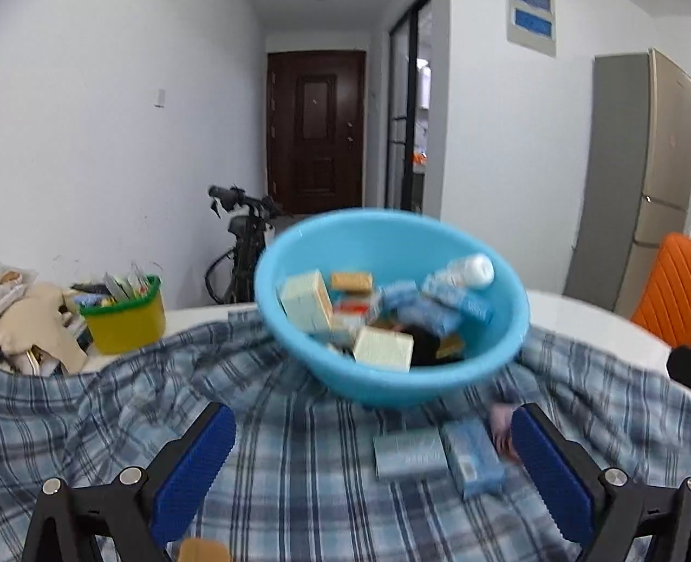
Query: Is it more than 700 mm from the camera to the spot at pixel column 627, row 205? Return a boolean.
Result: True
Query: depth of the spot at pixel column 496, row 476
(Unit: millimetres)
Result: Maybe 232 mm.
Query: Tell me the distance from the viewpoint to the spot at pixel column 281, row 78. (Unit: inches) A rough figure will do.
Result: The depth is 138 in.
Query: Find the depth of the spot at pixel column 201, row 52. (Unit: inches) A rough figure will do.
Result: Depth: 54 in.
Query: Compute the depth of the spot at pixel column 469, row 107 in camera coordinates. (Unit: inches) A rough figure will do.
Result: Around 55 in.
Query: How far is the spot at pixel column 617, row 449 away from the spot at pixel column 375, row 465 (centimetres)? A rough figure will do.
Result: I get 26 cm.
